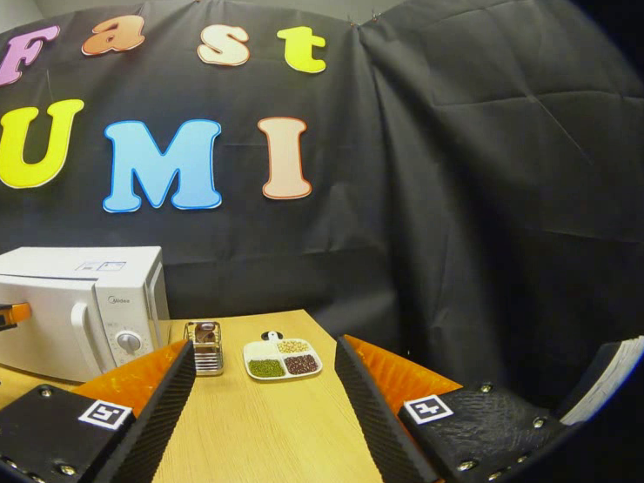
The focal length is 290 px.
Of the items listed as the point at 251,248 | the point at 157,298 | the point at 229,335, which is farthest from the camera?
the point at 251,248

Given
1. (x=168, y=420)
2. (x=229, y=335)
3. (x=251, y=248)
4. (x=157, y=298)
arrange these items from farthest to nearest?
(x=251, y=248) → (x=229, y=335) → (x=157, y=298) → (x=168, y=420)

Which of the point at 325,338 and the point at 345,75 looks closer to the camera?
the point at 325,338

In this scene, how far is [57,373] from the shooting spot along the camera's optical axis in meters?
0.297

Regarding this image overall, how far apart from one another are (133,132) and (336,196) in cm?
68.3

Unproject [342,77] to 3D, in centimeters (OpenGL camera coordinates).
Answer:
(11.3, 70.1, -90.1)

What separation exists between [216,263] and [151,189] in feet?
1.017

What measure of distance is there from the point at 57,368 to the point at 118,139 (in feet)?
2.292

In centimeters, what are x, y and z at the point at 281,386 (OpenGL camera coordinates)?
(-6.3, -32.2, -47.3)

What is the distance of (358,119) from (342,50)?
15.46 inches

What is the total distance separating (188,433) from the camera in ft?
0.987

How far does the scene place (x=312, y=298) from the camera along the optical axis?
91.8cm

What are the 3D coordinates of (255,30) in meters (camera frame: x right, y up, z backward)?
(-0.194, 0.898, -0.738)

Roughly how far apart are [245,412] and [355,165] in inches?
33.95

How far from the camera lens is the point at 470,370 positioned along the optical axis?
2.156ft

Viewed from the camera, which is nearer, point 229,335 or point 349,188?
point 229,335

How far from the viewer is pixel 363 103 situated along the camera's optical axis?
909 millimetres

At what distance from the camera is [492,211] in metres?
0.635

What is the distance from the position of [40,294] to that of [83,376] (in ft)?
0.679

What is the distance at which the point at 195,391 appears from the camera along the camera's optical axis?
1.362 feet

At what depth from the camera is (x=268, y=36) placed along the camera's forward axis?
2.507 feet

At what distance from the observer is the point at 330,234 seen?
928 millimetres

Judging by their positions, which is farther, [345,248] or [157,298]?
[345,248]
